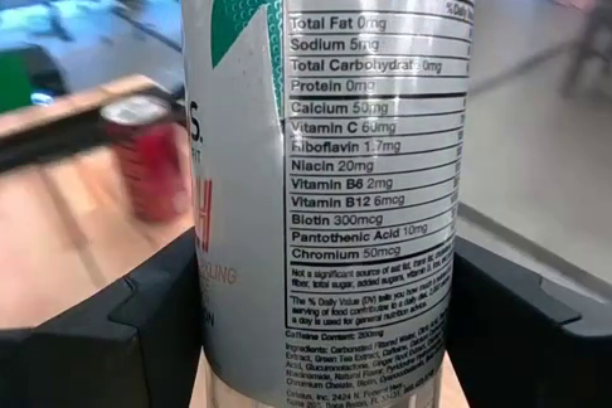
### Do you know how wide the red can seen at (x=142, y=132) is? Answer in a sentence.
The span of the red can seen at (x=142, y=132) from edge to edge is 5.8 cm.

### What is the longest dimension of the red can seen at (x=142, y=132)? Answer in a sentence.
The longest visible dimension of the red can seen at (x=142, y=132) is 12.8 cm.

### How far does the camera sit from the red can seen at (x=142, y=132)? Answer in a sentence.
The distance between the lens and the red can seen at (x=142, y=132) is 37.1 cm.

